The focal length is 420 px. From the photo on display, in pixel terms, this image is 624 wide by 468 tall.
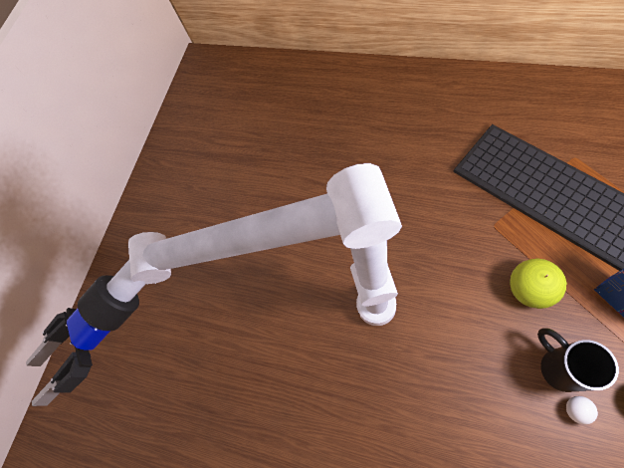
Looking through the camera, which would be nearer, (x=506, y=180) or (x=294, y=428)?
(x=294, y=428)

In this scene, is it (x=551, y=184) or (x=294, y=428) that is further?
(x=551, y=184)

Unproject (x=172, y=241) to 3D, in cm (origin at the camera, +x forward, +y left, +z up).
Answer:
(53.3, 17.8, -0.9)

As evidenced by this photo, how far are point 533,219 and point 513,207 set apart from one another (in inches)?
1.63

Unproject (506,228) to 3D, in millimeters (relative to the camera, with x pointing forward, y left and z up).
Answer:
(778, -359, 10)

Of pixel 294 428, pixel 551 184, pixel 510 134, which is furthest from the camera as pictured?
pixel 510 134

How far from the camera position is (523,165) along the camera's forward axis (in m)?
0.800

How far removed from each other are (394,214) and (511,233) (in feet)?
1.684

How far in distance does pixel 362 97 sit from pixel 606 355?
0.668 metres

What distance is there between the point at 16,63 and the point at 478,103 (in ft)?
2.810

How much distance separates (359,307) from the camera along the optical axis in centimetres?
73.6

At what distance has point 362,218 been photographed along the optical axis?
13.58 inches

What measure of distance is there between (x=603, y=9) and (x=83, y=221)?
1.104 m

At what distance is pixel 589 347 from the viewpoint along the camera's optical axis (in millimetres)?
618

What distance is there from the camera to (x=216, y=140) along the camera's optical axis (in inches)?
38.17

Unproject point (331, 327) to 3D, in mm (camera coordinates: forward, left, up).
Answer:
(766, -36, -170)

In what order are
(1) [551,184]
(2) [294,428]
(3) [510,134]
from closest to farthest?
(2) [294,428] → (1) [551,184] → (3) [510,134]

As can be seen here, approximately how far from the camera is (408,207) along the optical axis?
82.8cm

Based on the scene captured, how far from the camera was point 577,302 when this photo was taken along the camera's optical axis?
0.713 m

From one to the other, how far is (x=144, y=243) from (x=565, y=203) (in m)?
0.719

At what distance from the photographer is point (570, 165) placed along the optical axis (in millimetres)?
788

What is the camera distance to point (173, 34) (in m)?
1.040

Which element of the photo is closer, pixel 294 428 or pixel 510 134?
pixel 294 428
